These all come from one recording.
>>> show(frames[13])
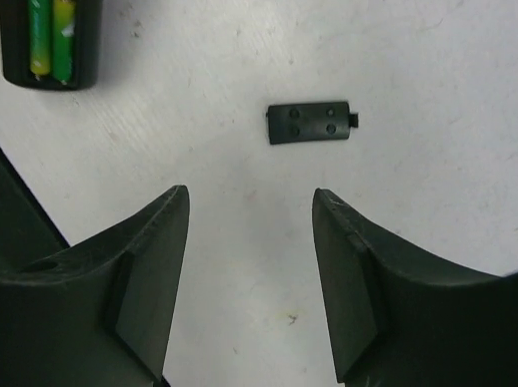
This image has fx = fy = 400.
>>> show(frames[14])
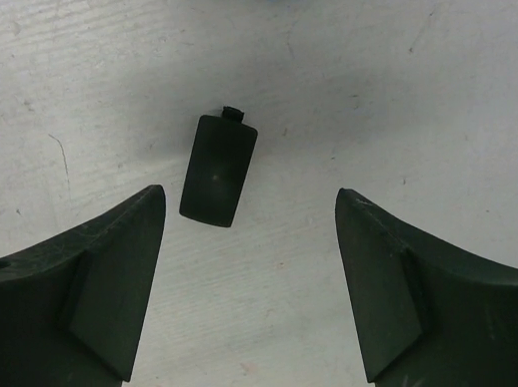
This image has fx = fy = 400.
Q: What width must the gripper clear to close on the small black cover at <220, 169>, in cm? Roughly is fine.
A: roughly 3 cm
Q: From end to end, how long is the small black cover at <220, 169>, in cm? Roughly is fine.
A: roughly 6 cm
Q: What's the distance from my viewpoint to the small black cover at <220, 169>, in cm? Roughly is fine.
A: roughly 18 cm
